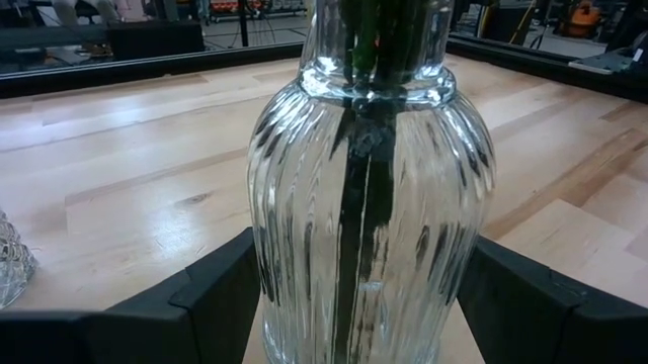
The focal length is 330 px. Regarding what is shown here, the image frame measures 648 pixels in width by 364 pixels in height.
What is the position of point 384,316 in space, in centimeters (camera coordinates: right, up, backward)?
(1.5, -3.4, -8.3)

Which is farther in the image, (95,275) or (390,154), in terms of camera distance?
(95,275)

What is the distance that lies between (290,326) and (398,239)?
4.4 cm

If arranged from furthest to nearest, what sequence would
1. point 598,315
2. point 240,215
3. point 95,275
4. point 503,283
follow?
point 240,215
point 95,275
point 503,283
point 598,315

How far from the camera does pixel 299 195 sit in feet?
0.238

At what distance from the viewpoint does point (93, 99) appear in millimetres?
314

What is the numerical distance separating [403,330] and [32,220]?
19.6 centimetres

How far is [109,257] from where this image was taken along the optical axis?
0.499 ft

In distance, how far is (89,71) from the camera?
0.365 metres

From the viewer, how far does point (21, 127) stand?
10.18 inches

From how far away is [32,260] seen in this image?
149mm

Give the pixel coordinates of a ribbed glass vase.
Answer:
[370,192]

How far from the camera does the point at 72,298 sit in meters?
0.134

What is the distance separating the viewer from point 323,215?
2.83 inches

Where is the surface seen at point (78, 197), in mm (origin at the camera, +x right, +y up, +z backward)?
(-143, -7, -187)

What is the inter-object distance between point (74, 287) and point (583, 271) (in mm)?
224

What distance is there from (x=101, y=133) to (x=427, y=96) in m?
0.270

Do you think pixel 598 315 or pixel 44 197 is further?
pixel 44 197
